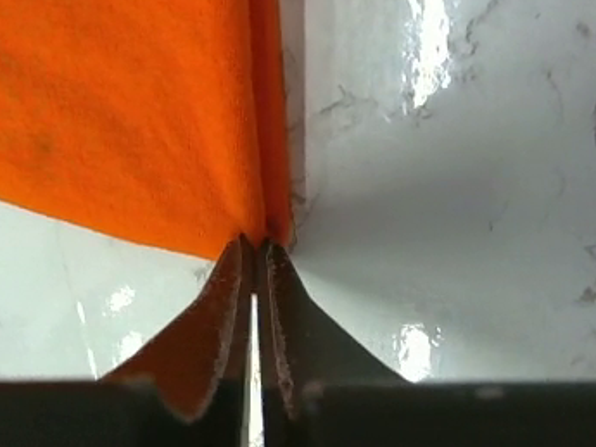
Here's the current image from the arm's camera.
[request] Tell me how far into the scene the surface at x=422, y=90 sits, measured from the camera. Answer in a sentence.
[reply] The estimated depth of the surface at x=422, y=90 from the camera is 0.119 m.
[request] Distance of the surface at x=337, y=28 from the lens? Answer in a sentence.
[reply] The camera sees the surface at x=337, y=28 at a depth of 0.121 m.
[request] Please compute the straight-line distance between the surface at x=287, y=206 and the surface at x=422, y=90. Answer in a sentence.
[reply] Taking depth into account, the surface at x=287, y=206 and the surface at x=422, y=90 are 0.041 m apart.
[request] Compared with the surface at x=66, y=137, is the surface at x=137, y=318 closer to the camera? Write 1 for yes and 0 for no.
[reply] 0
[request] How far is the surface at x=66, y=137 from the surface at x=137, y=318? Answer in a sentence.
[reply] The distance of the surface at x=66, y=137 from the surface at x=137, y=318 is about 0.062 m.
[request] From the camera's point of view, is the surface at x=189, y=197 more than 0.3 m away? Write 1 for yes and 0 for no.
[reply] 0
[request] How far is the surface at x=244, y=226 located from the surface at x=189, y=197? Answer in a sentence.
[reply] The estimated distance from the surface at x=189, y=197 to the surface at x=244, y=226 is 0.015 m.
